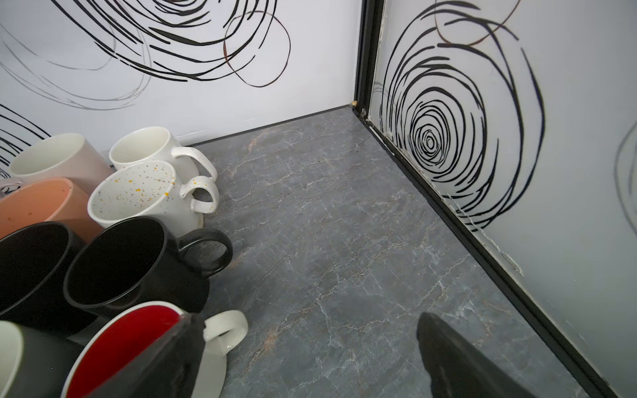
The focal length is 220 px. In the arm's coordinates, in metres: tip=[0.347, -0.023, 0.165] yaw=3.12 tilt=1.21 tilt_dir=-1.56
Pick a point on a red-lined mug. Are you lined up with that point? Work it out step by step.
Red-lined mug: at (127, 341)
Where the gripper would land, going straight down: (323, 374)
Error right in the picture ≈ -0.163 m
Error up in the picture ≈ 0.017 m
Picture right, in the arm's axes = (cos(yaw), sin(yaw)) = (cos(3.12), sin(3.12)) = (-1.000, 0.022)
Picture up, in the arm's axes = (-sin(yaw), cos(yaw)) = (-0.022, -1.000)
Move = error right × picture right + error up × picture up = -0.163 × (-1.000, 0.022) + 0.017 × (-0.022, -1.000) = (0.163, -0.021) m
Goal = tip + move = (0.347, -0.023) + (0.163, -0.021) = (0.510, -0.044) m
Length of the move = √(0.163² + (-0.021)²) = 0.164 m
Lined up (within 0.02 m)? 0.164 ≥ 0.02, so no
